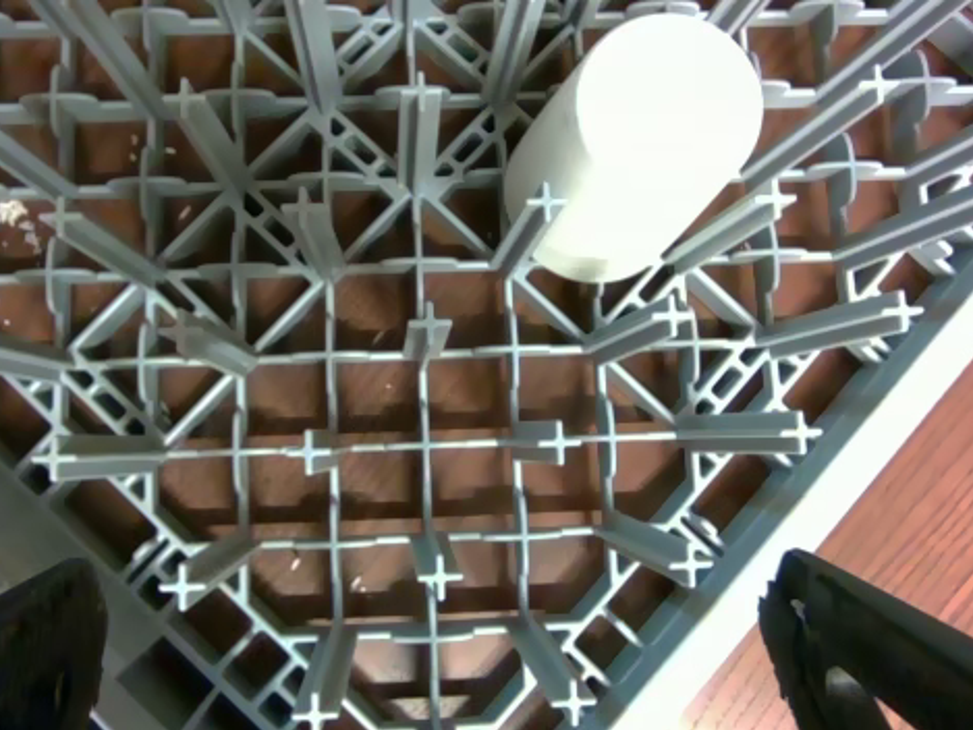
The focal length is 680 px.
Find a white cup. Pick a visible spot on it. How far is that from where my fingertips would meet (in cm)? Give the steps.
Where the fingertips would meet: at (421, 617), depth: about 9.5 cm
White cup: at (637, 144), depth: about 19.5 cm
Ahead = object depth - fingertip depth = 19.5 - 9.5 = 10.0 cm
Right of the fingertips: about 6.3 cm
Down from the fingertips: about -10.1 cm
Distance = sqrt(ahead^2 + right^2 + down^2) = sqrt(10.0^2 + 6.3^2 + (-10.1)^2) = 15.5 cm
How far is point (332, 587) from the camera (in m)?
0.272
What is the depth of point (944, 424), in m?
0.301
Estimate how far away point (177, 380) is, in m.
0.286
